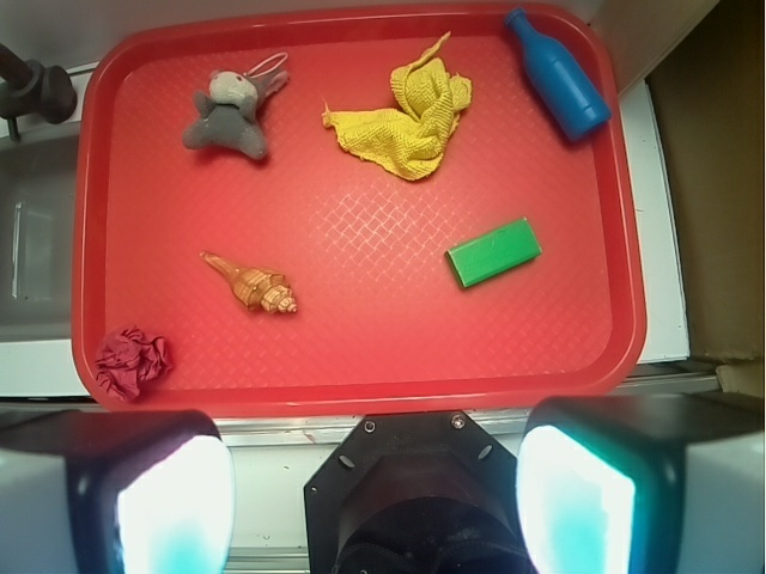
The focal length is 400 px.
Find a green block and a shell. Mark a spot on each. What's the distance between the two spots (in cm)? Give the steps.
Green block: at (492, 252), depth ≈ 28.0 cm
Shell: at (251, 282), depth ≈ 27.9 cm
Difference across the image ≈ 17.2 cm
Depth difference = 28.0 − 27.9 = 0.1 cm
Straight-line distance = √(difference across the image² + depth difference²) = √(17.2² + 0.1²) = 17.2 cm
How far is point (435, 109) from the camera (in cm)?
28.3
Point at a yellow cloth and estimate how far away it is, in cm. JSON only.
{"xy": [408, 114], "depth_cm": 29.7}
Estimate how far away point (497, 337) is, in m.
0.284
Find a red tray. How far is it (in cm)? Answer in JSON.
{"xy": [359, 395], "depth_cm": 27.3}
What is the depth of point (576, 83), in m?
0.275
